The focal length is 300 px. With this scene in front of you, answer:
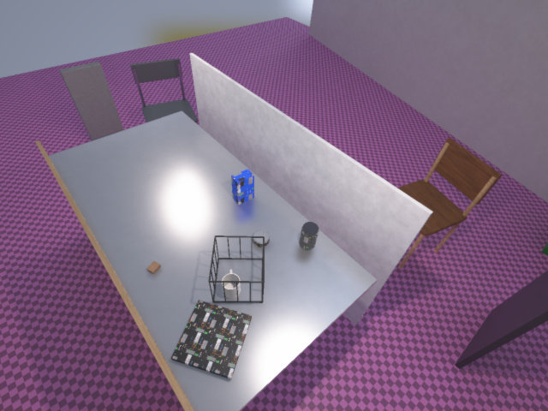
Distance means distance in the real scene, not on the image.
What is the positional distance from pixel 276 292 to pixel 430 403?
4.095ft

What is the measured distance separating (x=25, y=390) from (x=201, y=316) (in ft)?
4.320

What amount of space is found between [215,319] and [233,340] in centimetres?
11.1

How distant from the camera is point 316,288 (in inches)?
53.77

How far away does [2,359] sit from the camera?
1.784 meters

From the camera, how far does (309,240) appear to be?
4.721 ft

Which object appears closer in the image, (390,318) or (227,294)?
(227,294)

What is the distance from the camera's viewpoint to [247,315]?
124.1cm

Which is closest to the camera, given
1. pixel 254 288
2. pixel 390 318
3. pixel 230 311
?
pixel 230 311

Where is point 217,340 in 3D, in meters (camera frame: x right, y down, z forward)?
(-0.216, 0.519, 1.169)

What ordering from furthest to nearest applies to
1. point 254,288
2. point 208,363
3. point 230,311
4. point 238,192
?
point 238,192 → point 254,288 → point 230,311 → point 208,363

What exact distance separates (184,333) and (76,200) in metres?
0.993

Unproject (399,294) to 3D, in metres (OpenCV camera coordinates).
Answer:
(0.914, 0.652, 2.213)

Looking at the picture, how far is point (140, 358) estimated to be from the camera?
6.005ft

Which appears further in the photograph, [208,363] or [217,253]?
[217,253]

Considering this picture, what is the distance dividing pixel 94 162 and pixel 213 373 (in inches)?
56.64

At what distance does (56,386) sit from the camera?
67.24 inches

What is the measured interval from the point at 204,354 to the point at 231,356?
0.102 meters

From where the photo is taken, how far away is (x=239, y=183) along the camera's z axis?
156.8 cm

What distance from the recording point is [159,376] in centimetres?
177.2

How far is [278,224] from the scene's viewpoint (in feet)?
5.258

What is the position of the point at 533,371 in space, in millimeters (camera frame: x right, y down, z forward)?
(1637, 1043, 1913)
